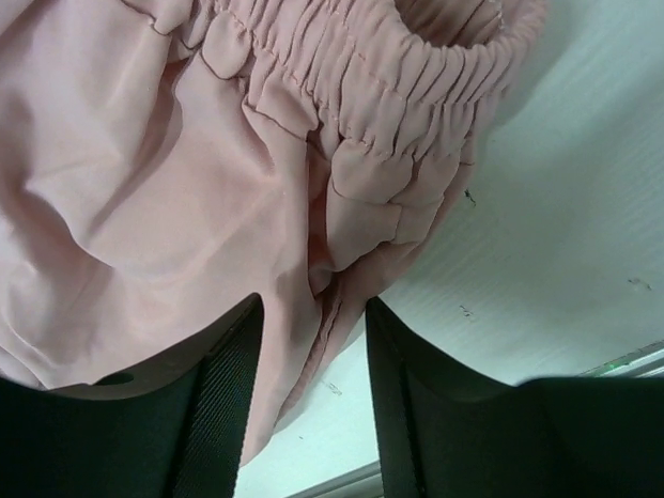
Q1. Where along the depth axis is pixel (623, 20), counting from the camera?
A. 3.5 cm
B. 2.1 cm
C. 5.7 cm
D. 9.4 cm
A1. D. 9.4 cm

